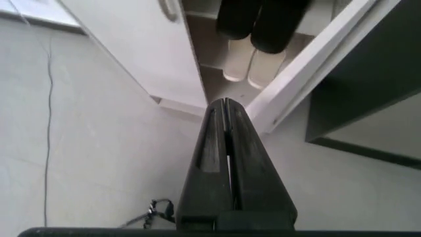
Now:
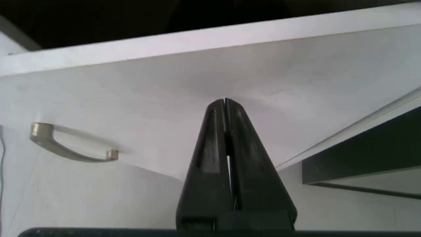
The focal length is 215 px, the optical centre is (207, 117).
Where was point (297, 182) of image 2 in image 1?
[299, 139]
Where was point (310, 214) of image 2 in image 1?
[307, 168]
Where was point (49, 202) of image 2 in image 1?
[88, 131]
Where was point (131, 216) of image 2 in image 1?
[155, 150]
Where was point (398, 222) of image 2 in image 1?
[381, 184]
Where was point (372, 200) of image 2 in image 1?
[363, 164]
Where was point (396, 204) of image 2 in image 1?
[383, 170]
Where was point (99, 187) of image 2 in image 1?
[130, 124]
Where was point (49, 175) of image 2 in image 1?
[88, 109]
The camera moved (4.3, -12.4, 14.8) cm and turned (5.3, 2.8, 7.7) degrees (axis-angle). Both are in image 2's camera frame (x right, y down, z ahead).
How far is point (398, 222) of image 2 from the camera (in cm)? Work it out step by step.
Match in image 1: (381, 184)
Lens distortion: too large to triangulate
Depth ≈ 83.3 cm
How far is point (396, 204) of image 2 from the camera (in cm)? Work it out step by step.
Match in image 1: (383, 170)
Lens distortion: too large to triangulate
Depth ≈ 85.0 cm
